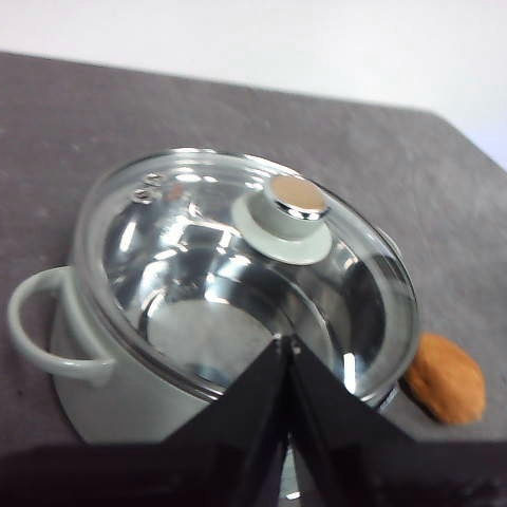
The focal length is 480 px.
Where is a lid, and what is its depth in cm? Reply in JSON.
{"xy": [206, 265], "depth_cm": 42.0}
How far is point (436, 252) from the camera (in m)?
0.69
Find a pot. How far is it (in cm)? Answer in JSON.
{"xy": [121, 397], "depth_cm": 26.4}
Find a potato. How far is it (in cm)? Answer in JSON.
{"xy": [446, 377], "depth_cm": 43.8}
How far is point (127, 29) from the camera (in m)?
0.71
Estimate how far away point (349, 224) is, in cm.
41.5
